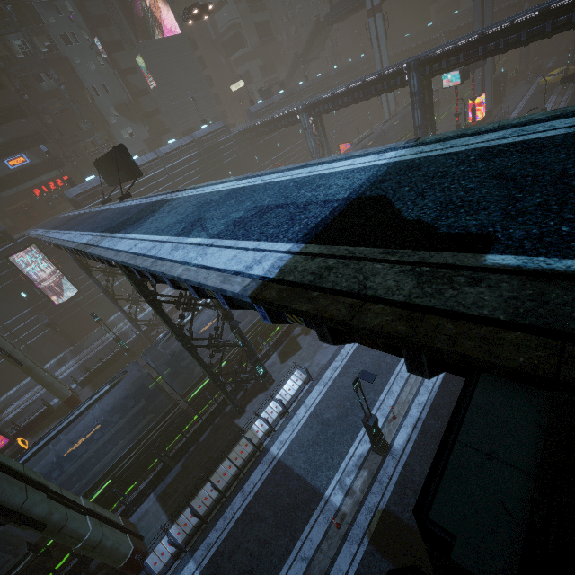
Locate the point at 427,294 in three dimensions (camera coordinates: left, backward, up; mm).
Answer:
(-1135, -2336, -55)

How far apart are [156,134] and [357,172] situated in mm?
55632

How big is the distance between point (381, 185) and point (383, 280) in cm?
249

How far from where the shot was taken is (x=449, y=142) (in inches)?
195

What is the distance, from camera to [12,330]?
96.8 ft

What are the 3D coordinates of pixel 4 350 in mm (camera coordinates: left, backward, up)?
(19426, -19703, -4341)

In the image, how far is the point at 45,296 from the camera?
100 ft

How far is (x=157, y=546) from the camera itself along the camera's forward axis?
1230 centimetres

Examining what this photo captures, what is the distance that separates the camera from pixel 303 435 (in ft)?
48.0

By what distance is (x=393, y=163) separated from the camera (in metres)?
5.16

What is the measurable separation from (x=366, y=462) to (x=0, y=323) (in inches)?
1438

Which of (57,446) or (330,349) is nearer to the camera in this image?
(330,349)

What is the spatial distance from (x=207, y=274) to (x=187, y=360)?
48.3 ft

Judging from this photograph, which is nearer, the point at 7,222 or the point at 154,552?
the point at 154,552

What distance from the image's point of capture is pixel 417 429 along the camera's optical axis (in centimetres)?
1291

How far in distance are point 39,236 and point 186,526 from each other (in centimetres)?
2065

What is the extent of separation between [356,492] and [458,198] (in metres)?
12.8

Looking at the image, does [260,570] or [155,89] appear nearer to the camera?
[260,570]

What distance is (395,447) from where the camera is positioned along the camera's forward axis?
1264 cm

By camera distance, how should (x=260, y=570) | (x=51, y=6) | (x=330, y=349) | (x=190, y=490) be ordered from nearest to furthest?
(x=260, y=570), (x=190, y=490), (x=330, y=349), (x=51, y=6)

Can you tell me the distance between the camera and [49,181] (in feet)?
129

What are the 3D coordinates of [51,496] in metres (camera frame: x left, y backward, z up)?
(8.71, -10.62, -7.71)

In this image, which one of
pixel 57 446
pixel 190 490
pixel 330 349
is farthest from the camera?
pixel 57 446
